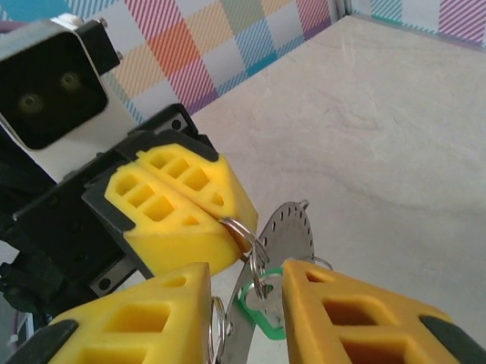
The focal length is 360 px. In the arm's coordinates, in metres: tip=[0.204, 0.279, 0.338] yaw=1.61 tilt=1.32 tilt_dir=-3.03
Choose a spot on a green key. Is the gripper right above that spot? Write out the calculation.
Green key: pixel (259, 302)
Where the gripper would land: below the picture
Offset right in the picture ≈ -0.004 m
Offset up in the picture ≈ 0.008 m
Picture right, in the arm's axes = (cos(yaw), sin(yaw)) = (cos(1.61), sin(1.61)) = (-0.039, 0.999)
Picture up, in the arm's axes = (-sin(yaw), cos(yaw)) = (-0.999, -0.039)
Move = offset right * picture right + offset up * picture up = -0.004 * (-0.039, 0.999) + 0.008 * (-0.999, -0.039) = (-0.008, -0.004) m
Target = tip + move = (0.204, 0.279) + (-0.008, -0.004) = (0.196, 0.275) m
Length of the move = sqrt((-0.008)^2 + (-0.004)^2) = 0.009 m
Lined up (within 0.02 m)? 0.009 < 0.02, so yes
